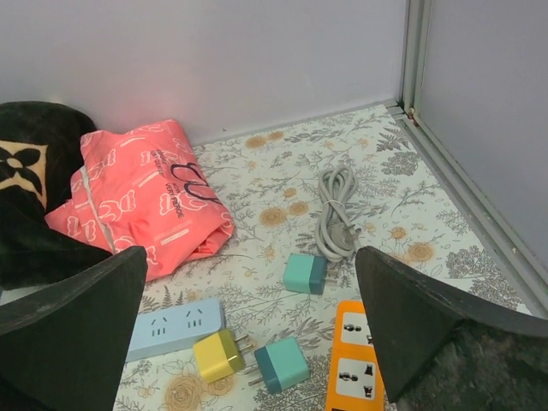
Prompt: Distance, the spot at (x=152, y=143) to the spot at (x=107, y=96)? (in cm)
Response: 15.7 centimeters

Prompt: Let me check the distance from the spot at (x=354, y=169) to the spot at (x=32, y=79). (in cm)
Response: 56.4 centimeters

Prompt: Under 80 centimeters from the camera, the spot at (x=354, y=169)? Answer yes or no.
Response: yes

